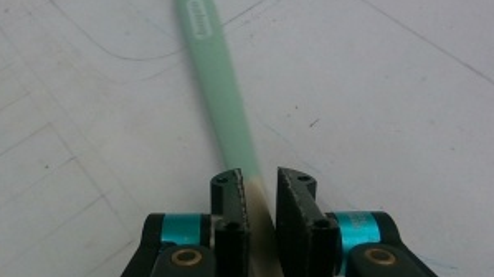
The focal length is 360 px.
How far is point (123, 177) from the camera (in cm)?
11.9
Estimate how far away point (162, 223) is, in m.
0.08
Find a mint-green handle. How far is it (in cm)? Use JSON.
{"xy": [200, 20], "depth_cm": 14.9}
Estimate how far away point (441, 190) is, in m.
0.11
